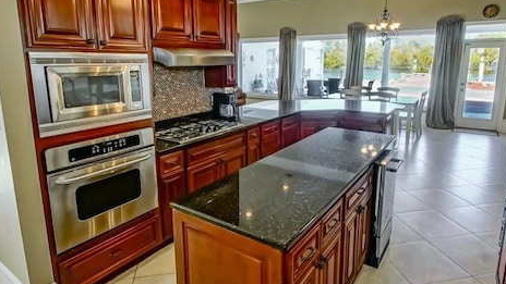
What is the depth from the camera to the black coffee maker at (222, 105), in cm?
335.0
